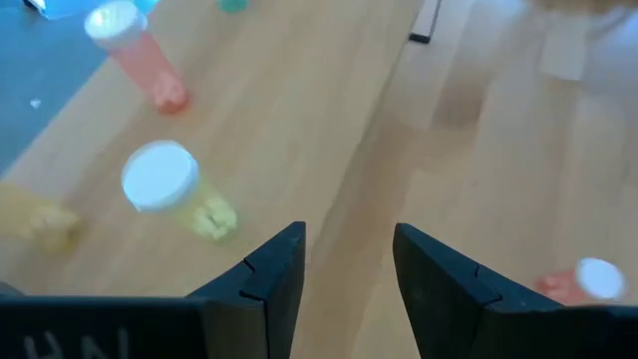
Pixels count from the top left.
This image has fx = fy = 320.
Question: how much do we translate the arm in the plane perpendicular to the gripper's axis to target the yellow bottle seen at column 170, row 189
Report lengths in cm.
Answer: 6.8cm to the left and 1.0cm up.

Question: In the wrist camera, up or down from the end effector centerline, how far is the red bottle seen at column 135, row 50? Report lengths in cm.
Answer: About 6.4cm up.

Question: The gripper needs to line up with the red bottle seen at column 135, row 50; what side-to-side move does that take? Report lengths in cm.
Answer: My estimate is 11.1cm to the left.

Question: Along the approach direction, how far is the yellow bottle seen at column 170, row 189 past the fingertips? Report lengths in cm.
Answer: Approximately 1.9cm.

